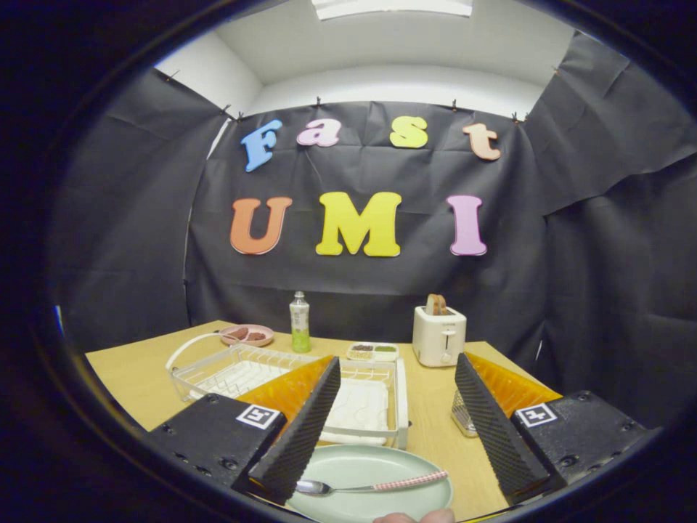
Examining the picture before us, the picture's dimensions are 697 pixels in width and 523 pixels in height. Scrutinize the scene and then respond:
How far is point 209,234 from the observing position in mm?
1018

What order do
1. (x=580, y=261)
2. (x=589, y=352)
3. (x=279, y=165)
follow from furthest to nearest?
(x=279, y=165)
(x=580, y=261)
(x=589, y=352)

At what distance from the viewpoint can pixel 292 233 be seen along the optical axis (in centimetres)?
98.2

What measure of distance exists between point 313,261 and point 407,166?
0.616 metres

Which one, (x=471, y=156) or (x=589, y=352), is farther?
(x=471, y=156)

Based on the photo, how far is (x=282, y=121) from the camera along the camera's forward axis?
3.435 ft

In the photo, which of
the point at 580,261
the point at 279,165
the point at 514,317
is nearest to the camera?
the point at 580,261

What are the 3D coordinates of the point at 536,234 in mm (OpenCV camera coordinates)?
(826, -152, 788)

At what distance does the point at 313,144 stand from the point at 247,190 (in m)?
0.401

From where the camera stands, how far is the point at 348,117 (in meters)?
0.980

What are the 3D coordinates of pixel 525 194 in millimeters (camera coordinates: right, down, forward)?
(795, -377, 812)

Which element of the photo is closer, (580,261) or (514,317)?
(580,261)

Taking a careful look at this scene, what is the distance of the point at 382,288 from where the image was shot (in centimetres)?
91.4

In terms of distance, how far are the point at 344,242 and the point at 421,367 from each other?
618 mm

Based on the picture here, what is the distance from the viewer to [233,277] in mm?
991

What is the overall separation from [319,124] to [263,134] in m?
0.338

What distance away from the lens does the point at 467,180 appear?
2.902 ft

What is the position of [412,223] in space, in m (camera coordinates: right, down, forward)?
(0.254, -0.180, 0.917)

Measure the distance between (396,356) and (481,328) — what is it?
462 mm

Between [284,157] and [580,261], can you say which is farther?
[284,157]

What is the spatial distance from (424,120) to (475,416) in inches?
50.12

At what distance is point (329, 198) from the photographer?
0.973 meters

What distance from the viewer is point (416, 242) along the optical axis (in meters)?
0.909
